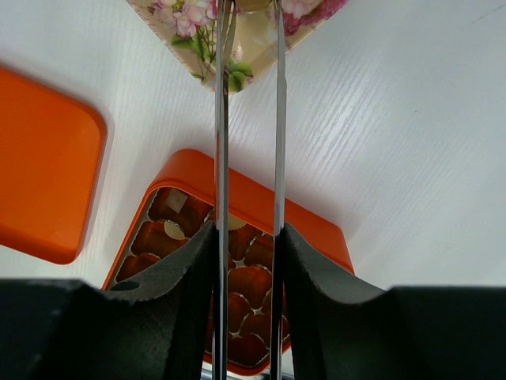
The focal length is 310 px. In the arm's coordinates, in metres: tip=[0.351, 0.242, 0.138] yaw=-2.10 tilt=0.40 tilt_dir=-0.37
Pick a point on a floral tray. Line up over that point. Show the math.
Floral tray: pixel (183, 23)
Where the gripper would land: (260, 143)
Error right in the image ~ -0.055 m
Error up in the image ~ 0.087 m
Image right, in the arm's axes = (cos(yaw), sin(yaw)) = (cos(-2.10), sin(-2.10)) = (-0.505, -0.863)
Image up, in the arm's axes = (-sin(yaw), cos(yaw)) = (0.863, -0.505)
Move = error right * image right + error up * image up = -0.055 * (-0.505, -0.863) + 0.087 * (0.863, -0.505) = (0.103, 0.004) m
New position = tip + move = (0.351, 0.242) + (0.103, 0.004) = (0.454, 0.246) m
Length of the move = sqrt(0.103**2 + 0.004**2) = 0.103 m
Lined up to begin with (within 0.02 m)? 0.103 >= 0.02, so no
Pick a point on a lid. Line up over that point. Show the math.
Lid: pixel (53, 134)
Where the gripper would land: (260, 143)
Error right in the image ~ -0.177 m
Error up in the image ~ 0.003 m
Image right, in the arm's axes = (cos(yaw), sin(yaw)) = (cos(-2.10), sin(-2.10)) = (-0.505, -0.863)
Image up, in the arm's axes = (-sin(yaw), cos(yaw)) = (0.863, -0.505)
Move = error right * image right + error up * image up = -0.177 * (-0.505, -0.863) + 0.003 * (0.863, -0.505) = (0.092, 0.151) m
New position = tip + move = (0.351, 0.242) + (0.092, 0.151) = (0.443, 0.393) m
Length of the move = sqrt(0.092**2 + 0.151**2) = 0.177 m
Lined up to begin with (within 0.02 m)? 0.177 >= 0.02, so no
